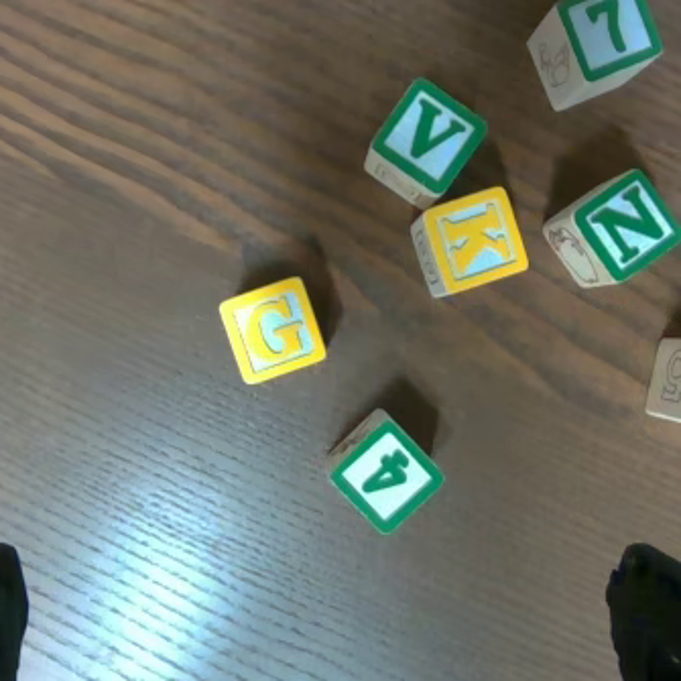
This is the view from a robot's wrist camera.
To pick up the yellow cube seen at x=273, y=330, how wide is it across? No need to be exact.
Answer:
1 inch
